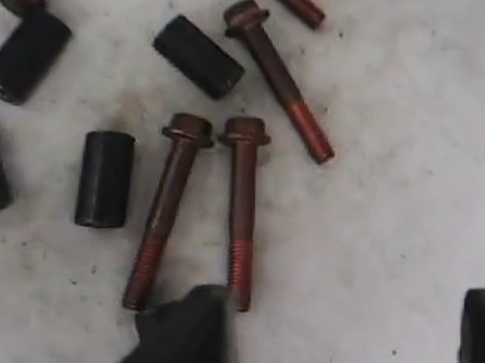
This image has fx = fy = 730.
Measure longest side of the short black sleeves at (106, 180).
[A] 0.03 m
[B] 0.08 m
A
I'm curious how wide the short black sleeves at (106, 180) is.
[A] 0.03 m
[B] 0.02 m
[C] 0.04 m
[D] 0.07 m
B
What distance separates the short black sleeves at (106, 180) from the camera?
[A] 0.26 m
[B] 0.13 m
A
